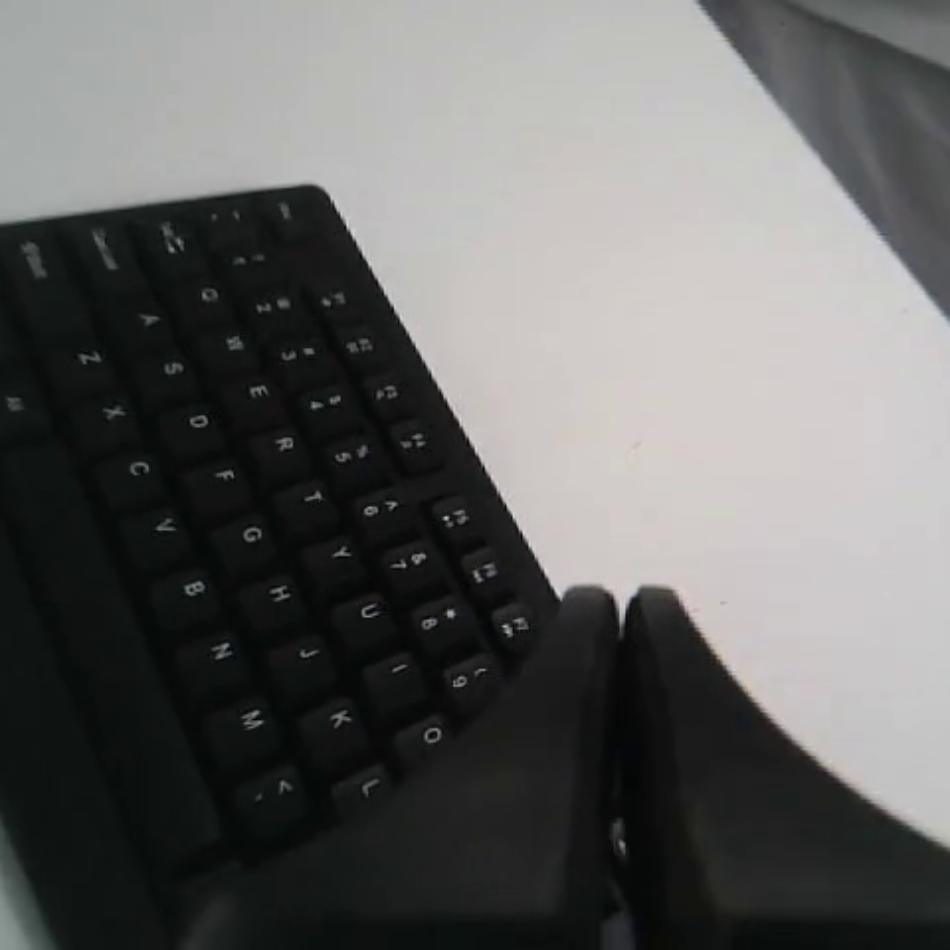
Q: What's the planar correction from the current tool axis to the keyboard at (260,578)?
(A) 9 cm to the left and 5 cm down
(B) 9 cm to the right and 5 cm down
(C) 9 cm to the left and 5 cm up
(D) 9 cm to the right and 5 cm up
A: A
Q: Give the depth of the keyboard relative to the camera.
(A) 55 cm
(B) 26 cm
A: B
